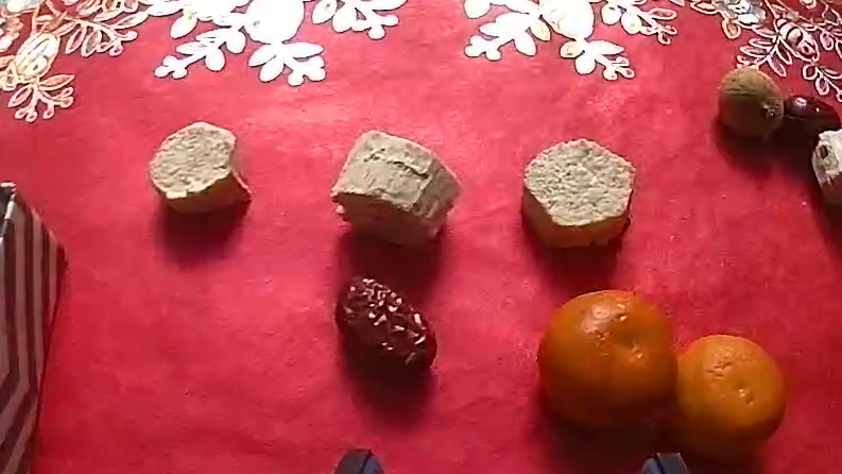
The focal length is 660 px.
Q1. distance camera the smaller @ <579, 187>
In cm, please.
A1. ~17.7 cm

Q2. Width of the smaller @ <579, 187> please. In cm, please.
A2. ~3.0 cm

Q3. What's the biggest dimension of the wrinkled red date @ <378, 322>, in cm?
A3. ~2.7 cm

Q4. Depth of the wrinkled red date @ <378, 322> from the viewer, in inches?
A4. ~6.0 in

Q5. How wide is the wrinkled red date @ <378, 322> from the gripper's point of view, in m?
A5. ~0.017 m

